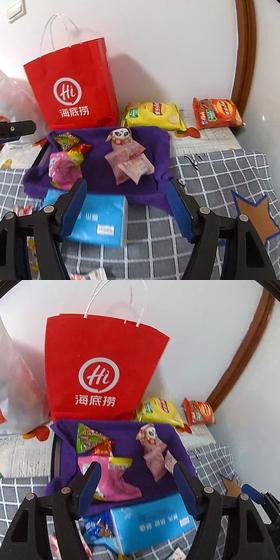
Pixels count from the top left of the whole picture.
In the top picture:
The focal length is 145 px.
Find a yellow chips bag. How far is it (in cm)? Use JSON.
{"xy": [154, 115], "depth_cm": 41.4}
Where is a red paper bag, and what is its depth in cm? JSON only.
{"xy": [74, 89], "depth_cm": 34.3}
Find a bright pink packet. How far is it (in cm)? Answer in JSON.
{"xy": [65, 169], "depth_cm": 27.9}
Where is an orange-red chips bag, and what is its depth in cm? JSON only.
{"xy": [217, 113], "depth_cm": 39.9}
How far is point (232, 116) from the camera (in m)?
0.386
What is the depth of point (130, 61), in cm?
40.9
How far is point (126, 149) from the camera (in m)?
0.327
